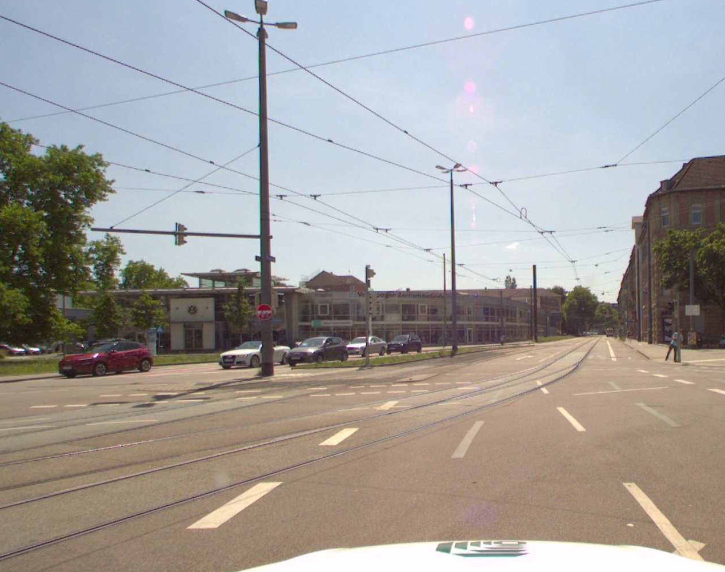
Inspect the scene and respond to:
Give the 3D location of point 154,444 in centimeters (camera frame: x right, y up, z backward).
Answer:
(-287, -228, -859)

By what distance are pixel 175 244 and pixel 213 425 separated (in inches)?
616

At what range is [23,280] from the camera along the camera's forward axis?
43807 millimetres

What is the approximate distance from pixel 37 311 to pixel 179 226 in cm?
3126

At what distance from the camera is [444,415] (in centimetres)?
1030

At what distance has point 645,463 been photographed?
5.56 metres

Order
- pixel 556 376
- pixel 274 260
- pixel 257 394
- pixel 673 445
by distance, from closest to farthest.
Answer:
pixel 673 445
pixel 257 394
pixel 556 376
pixel 274 260

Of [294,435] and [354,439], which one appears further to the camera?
[294,435]

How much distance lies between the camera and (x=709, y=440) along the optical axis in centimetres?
646

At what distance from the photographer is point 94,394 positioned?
16.7 m

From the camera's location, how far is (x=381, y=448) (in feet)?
24.2

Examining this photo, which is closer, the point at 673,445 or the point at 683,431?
the point at 673,445

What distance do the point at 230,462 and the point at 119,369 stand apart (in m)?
24.0

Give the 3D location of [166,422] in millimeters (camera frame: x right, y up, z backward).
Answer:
(-3456, -2525, -10983)

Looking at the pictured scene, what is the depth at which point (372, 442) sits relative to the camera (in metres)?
7.84

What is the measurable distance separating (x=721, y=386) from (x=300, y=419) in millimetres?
10642

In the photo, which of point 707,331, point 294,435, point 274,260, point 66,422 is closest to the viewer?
point 294,435

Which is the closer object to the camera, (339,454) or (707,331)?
(339,454)

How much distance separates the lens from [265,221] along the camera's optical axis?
22.6 metres

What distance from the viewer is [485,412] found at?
10264 mm

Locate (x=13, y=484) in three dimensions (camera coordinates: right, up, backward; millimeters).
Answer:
(-3558, -2102, -6566)

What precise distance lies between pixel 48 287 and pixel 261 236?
35.1 meters

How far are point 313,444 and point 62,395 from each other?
11389 millimetres
